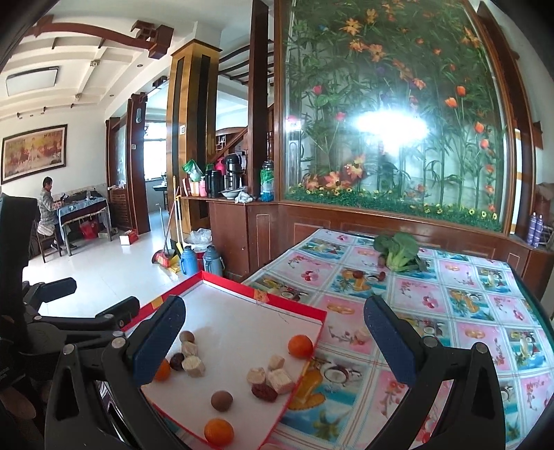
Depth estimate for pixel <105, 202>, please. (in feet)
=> 8.8
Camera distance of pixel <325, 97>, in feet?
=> 4.2
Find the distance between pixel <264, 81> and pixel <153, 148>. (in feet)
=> 12.5
